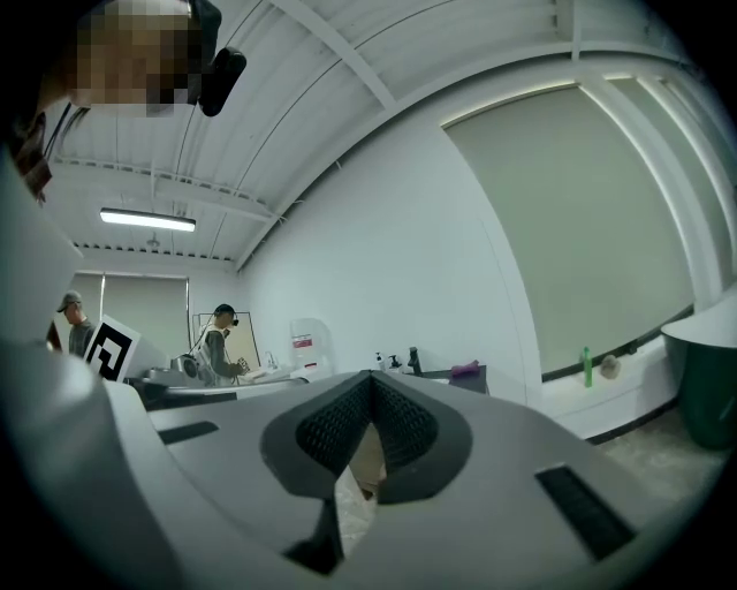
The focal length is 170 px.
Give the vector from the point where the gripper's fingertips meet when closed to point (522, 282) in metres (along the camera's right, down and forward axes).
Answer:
(0.834, -0.089, 0.647)

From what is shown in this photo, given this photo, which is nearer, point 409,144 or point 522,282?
point 522,282

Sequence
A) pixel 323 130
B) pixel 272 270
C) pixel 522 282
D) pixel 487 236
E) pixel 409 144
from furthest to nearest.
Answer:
1. pixel 272 270
2. pixel 323 130
3. pixel 409 144
4. pixel 487 236
5. pixel 522 282

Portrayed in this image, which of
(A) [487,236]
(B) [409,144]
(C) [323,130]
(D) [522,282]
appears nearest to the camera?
(D) [522,282]

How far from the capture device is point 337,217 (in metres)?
1.584

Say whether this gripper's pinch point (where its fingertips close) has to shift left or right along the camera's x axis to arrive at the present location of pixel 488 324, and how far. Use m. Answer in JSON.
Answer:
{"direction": "right", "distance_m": 0.684}

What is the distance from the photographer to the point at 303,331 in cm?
154.4

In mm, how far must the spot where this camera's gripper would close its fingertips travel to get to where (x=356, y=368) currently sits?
1443

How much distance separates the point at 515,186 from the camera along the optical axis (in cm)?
84.8

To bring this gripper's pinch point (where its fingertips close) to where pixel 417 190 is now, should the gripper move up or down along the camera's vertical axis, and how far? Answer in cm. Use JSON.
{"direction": "up", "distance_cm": 75.8}

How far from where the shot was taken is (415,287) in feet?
3.690

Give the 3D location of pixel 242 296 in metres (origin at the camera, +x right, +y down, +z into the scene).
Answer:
(-2.675, 0.151, 3.221)

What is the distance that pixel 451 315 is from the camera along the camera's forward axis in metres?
0.980

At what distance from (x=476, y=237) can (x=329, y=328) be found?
1.396 metres

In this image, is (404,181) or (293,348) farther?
(293,348)

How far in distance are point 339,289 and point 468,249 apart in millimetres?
1072

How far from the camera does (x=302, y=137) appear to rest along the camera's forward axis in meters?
1.341

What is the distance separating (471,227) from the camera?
916 millimetres

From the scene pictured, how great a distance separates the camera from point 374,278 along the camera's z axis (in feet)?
4.319

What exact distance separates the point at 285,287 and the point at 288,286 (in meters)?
0.101

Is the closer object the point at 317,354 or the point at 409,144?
the point at 409,144

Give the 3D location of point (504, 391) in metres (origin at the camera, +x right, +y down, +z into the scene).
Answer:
(0.787, 0.586, 0.763)

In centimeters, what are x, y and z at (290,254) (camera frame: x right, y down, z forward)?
(-98.8, -45.3, 208.4)

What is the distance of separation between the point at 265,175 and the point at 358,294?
181.4 cm

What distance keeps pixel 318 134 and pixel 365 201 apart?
3.030 feet

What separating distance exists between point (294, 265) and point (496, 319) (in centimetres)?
206.2

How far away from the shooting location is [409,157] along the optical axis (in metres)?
1.149
